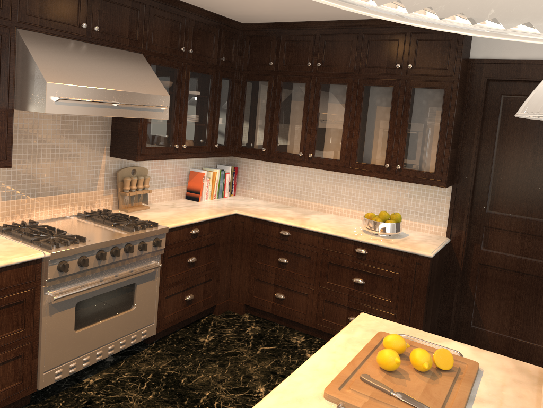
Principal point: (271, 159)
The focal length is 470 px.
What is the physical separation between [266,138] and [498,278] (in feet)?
7.36

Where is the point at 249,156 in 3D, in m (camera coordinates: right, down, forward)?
(-0.21, -0.03, 4.41)

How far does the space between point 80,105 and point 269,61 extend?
1999 millimetres

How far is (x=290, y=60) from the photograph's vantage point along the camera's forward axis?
416cm

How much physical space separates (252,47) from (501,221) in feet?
8.50

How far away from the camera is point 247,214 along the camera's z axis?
4.05 meters

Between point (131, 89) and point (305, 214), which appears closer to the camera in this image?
point (131, 89)

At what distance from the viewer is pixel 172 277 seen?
3.54m

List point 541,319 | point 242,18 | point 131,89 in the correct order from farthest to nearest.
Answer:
point 242,18, point 541,319, point 131,89

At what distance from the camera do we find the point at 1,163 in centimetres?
264

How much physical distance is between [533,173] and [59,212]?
351 cm

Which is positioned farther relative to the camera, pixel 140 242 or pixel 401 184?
pixel 401 184

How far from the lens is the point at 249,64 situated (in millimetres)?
4385

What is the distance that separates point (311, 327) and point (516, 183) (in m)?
1.98

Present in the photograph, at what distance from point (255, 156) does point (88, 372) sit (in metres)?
2.20

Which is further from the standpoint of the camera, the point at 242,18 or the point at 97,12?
the point at 242,18

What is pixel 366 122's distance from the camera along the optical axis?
3.80m

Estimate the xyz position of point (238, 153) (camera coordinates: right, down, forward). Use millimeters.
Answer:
(-312, -61, 4473)

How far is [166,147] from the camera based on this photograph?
3.74m

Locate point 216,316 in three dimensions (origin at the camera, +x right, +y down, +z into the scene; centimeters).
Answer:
(-48, 135, 405)

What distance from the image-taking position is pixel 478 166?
12.2 ft

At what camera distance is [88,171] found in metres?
3.50

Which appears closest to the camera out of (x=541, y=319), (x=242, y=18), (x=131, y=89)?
(x=131, y=89)
